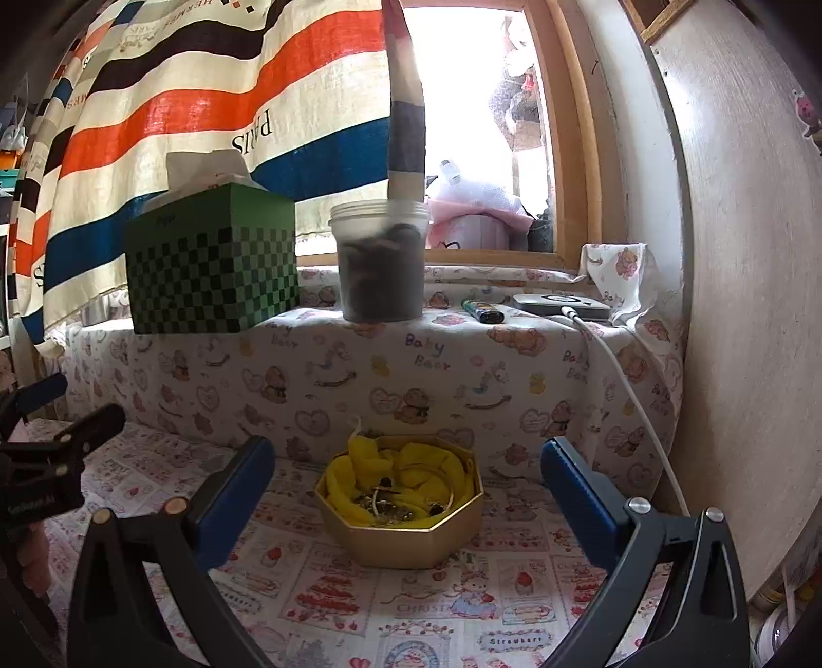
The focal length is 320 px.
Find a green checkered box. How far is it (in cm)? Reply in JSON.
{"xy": [209, 260], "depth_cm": 22.6}
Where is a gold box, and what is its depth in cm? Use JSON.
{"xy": [375, 546], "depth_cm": 16.6}
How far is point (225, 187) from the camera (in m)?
0.206
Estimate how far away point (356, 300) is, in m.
0.269
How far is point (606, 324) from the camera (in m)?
0.254
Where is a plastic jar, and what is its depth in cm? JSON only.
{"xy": [380, 235], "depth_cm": 24.8}
